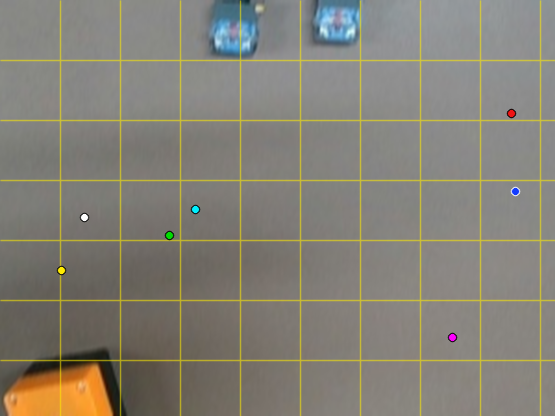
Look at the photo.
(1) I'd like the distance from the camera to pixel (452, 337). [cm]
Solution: 63.2
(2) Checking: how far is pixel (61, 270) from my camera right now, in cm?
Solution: 63.4
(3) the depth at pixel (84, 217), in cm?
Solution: 62.2
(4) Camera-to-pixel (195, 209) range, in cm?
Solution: 61.5
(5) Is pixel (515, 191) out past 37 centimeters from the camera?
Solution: Yes.
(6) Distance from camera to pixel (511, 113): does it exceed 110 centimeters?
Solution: No.
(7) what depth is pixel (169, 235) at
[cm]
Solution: 62.2
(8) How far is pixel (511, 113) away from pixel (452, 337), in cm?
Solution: 20.3
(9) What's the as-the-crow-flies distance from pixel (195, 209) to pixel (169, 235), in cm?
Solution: 3.3
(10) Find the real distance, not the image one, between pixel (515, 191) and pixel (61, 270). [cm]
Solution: 39.7
